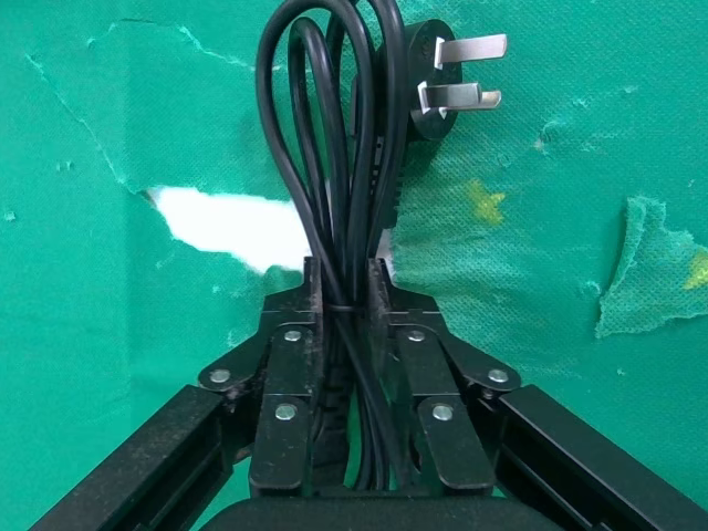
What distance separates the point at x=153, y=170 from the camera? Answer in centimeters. 22.2
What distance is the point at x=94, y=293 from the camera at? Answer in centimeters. 23.6
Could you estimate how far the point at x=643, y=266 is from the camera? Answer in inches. 7.4
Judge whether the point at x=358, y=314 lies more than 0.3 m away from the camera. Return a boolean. false
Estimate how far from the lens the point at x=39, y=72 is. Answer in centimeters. 22.7
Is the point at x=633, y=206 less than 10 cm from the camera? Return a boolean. false
